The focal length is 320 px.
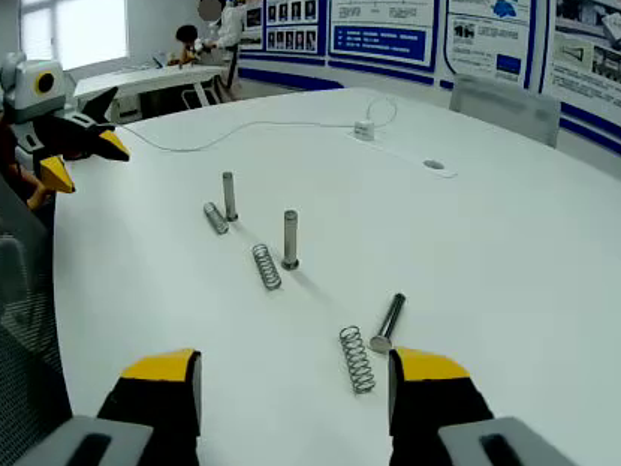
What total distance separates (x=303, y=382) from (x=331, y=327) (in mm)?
55

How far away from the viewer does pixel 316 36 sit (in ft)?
9.022

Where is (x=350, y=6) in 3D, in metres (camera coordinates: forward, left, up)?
(2.266, -0.386, 1.984)

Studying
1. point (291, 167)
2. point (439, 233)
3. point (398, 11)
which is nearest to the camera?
point (439, 233)

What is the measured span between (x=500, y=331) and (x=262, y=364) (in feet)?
0.655

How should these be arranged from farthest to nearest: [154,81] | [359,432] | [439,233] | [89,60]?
[89,60], [154,81], [439,233], [359,432]

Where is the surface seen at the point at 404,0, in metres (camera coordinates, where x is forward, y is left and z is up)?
(1.872, -0.757, 1.756)

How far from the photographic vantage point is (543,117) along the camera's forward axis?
0.825 metres

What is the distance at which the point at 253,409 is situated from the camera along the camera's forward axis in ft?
0.591

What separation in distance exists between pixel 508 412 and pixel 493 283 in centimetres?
14.5

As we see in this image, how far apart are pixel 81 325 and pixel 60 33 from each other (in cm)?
466.7

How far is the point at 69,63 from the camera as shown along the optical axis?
2.857 metres

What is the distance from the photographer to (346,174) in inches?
18.84

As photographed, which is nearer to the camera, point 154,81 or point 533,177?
point 533,177

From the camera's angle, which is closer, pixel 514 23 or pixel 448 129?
pixel 448 129

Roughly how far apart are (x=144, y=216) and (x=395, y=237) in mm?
305

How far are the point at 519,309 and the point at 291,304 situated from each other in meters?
0.218

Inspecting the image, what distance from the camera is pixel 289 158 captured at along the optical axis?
0.525m

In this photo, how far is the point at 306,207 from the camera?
1.292ft

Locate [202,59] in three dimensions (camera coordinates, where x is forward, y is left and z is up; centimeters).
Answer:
(237.3, 94.7, 152.2)

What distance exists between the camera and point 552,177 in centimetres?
53.8

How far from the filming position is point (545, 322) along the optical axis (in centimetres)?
23.2

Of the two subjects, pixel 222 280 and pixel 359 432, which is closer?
pixel 359 432
